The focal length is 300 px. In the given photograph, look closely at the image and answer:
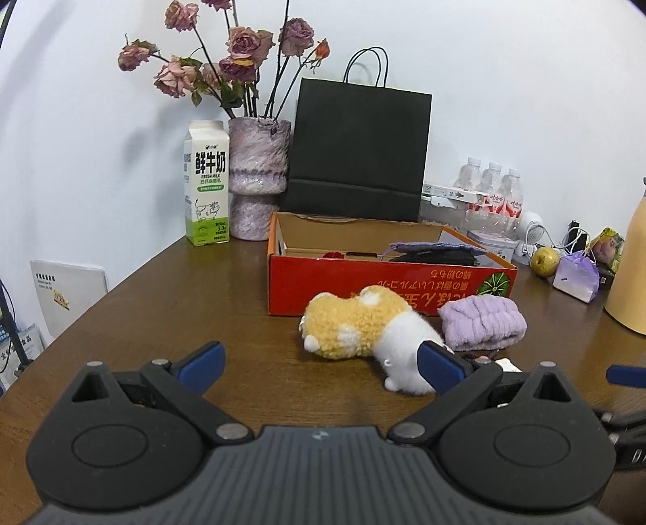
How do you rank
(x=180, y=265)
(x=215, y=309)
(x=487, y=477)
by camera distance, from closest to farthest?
(x=487, y=477) < (x=215, y=309) < (x=180, y=265)

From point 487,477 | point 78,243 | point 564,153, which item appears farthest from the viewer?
point 78,243

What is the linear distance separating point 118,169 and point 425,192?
0.752m

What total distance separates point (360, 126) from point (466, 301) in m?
0.374

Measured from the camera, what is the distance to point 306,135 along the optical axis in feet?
1.691

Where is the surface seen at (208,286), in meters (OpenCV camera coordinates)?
(-0.150, 0.023, 0.382)

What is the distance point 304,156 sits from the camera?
52.9 centimetres

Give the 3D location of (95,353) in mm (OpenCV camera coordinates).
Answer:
(-217, 81, 221)

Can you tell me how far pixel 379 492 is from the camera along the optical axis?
41mm

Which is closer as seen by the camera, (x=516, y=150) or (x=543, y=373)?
(x=543, y=373)

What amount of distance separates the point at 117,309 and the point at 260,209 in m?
0.337

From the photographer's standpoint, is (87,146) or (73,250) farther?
(73,250)

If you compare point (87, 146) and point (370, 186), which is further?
point (87, 146)

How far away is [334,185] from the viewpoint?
0.546m

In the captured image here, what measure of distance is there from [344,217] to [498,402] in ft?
1.657

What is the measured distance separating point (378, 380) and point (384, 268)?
12.2 centimetres

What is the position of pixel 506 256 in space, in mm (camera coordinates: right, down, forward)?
(400, -28, 565)

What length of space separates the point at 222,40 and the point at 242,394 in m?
0.722

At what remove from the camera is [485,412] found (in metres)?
0.060

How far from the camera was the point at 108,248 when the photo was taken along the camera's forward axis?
70.8 cm

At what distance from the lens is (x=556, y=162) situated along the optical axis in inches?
23.94

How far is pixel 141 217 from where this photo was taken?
0.678 metres

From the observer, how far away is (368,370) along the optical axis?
256 mm
